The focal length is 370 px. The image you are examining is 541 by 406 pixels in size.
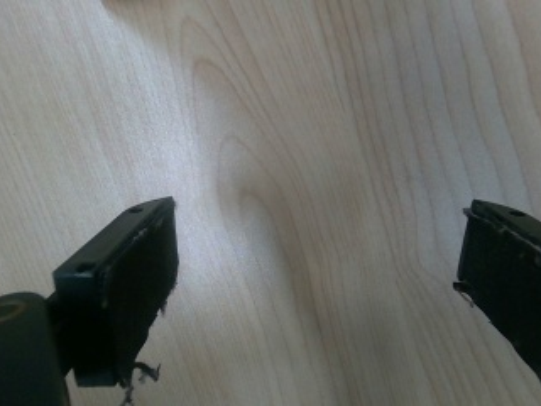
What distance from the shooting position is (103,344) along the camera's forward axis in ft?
0.221

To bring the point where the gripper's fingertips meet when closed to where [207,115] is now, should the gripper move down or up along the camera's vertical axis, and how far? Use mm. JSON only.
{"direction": "up", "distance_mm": 39}

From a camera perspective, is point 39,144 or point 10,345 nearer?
point 10,345

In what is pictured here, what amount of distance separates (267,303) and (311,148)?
2.54 inches

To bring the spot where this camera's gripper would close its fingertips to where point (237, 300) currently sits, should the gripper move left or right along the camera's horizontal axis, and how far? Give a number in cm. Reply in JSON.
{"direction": "left", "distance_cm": 2.6}

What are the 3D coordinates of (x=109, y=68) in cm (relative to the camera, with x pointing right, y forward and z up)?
(-6.0, 13.9, 5.1)

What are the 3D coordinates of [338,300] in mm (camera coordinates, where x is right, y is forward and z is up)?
(28, 147, -39)

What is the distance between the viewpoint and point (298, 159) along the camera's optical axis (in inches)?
5.54

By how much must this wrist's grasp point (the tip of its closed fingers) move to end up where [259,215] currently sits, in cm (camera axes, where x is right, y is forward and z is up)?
(-1.7, 3.2, 0.1)

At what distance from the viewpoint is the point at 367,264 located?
0.475 feet

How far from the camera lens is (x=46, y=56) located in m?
0.140

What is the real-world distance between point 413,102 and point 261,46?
0.198 ft

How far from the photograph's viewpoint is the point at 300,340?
0.492ft

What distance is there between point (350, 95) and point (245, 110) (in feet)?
0.130

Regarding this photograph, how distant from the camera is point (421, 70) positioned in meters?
0.134

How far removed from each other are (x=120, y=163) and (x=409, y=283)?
12.3 centimetres

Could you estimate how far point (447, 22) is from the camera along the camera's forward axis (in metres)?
0.132

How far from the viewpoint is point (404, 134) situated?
13.8 centimetres

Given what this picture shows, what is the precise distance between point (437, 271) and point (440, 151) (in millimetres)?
47

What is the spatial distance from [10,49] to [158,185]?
74 mm

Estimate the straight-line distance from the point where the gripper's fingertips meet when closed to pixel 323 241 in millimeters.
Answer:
35

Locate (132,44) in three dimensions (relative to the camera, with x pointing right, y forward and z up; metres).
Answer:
(-0.051, 0.138, 0.059)

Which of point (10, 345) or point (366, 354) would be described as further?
point (366, 354)

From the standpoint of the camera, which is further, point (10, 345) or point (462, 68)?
point (462, 68)

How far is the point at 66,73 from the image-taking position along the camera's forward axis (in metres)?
0.140
